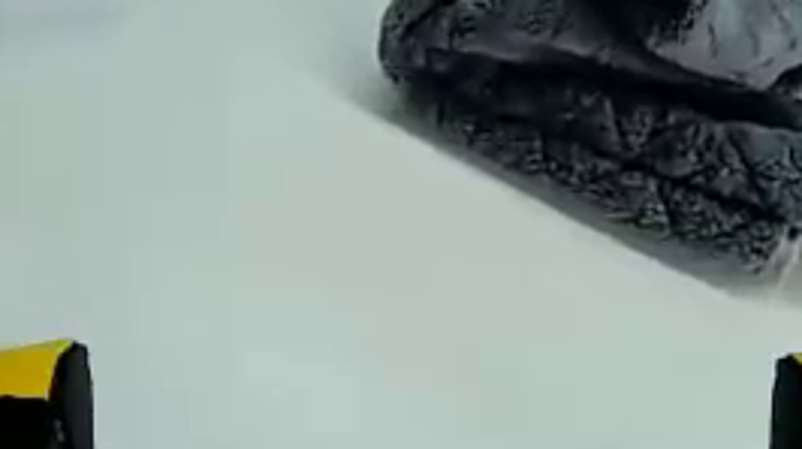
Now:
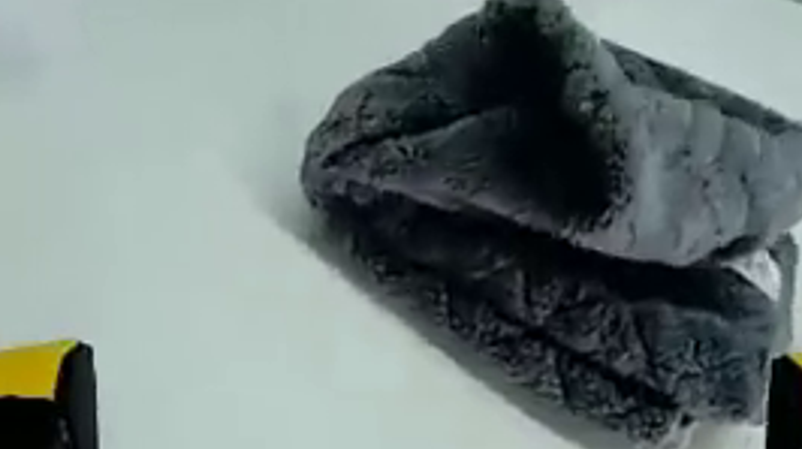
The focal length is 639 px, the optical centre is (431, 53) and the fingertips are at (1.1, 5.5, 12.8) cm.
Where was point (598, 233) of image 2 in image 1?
[681, 39]
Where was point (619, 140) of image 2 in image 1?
out of view
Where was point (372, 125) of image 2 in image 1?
out of view
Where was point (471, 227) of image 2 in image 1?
[554, 73]
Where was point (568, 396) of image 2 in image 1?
[674, 222]
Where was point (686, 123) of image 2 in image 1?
out of view
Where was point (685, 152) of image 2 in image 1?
out of view
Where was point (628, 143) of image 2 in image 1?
out of view
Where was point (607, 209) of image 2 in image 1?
[687, 10]
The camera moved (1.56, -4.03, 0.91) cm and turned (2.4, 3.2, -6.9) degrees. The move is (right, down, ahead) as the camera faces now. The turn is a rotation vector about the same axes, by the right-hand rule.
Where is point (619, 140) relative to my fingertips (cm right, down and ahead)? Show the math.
Same point in image 1: out of view, so can't triangulate
Estimated depth ≈ 17.2 cm
Right of the camera ≈ 5.2 cm
Down from the camera ≈ 2.4 cm
From the fingertips = (right, down, depth) - fingertips = (5.2, 2.4, 17.2) - (1.1, 5.5, 12.8) = (4.1, -3.1, 4.4) cm
Between the fingers? no
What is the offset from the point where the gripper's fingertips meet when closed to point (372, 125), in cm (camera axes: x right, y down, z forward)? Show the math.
Same point in image 1: out of view, so can't triangulate
Estimated depth ≈ 22.7 cm
Right of the camera = (x - centre x) × depth / focal length = (372 - 431) × 22.7 / 639 = -2.1 cm
Down from the camera = (y - centre y) × depth / focal length = (125 - 53) × 22.7 / 639 = 2.6 cm
From the fingertips = (right, down, depth) - fingertips = (-2.1, 2.6, 22.7) - (1.1, 5.5, 12.8) = (-3.2, -2.9, 9.9) cm
Between the fingers? no
